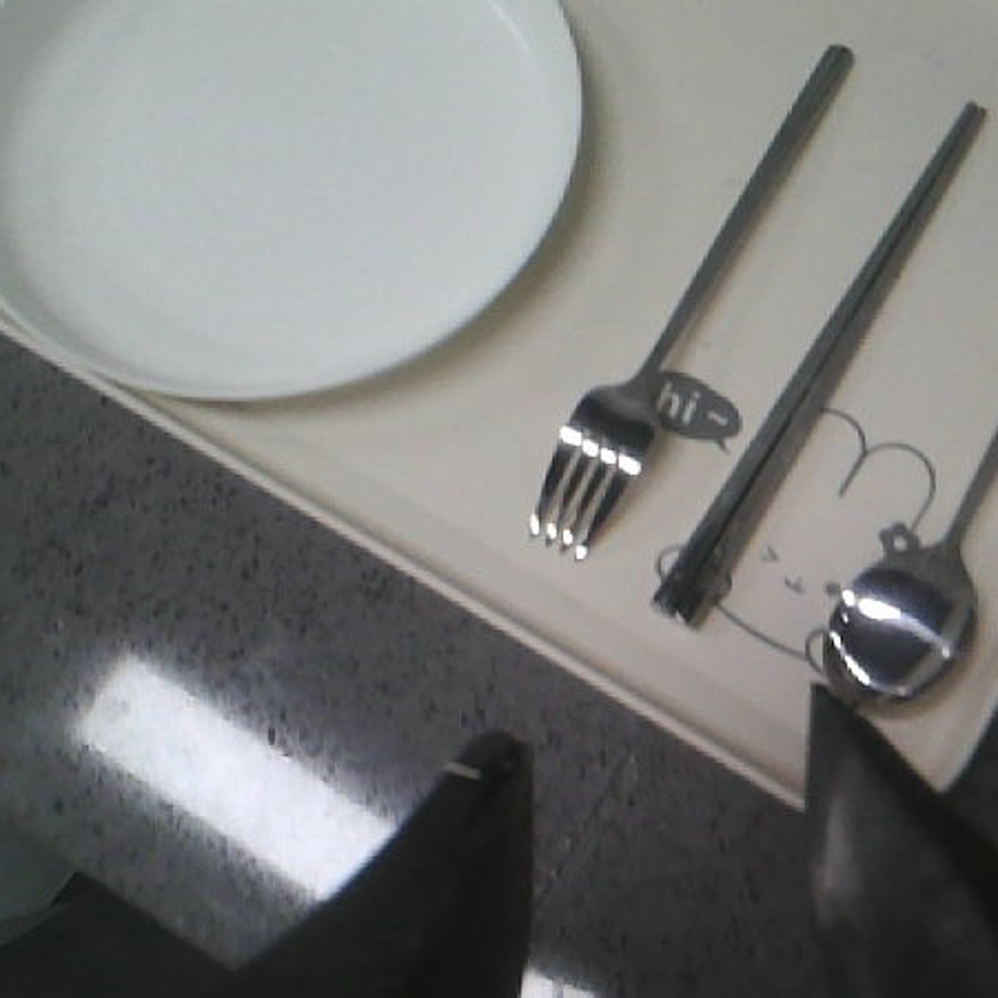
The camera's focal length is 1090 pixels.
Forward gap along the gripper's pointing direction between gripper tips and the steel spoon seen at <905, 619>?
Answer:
16.5 cm.
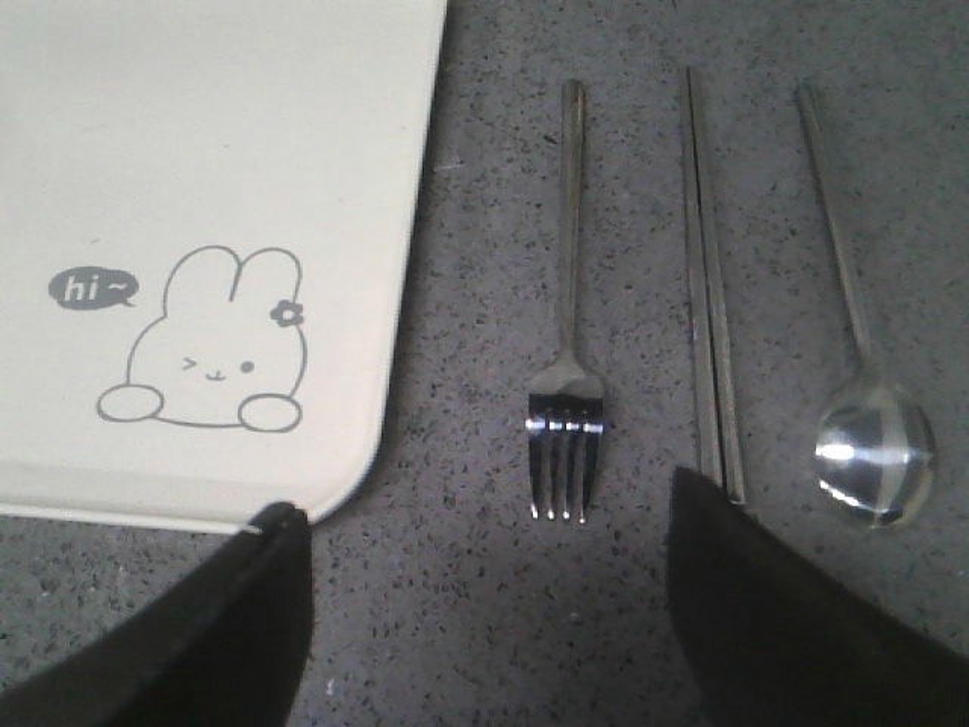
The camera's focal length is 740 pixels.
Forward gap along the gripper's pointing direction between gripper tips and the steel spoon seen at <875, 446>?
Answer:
11.6 cm.
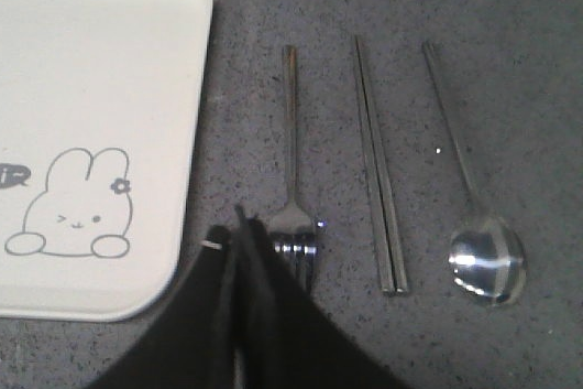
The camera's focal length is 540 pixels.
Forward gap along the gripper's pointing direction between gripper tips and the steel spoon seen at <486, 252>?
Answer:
14.0 cm.
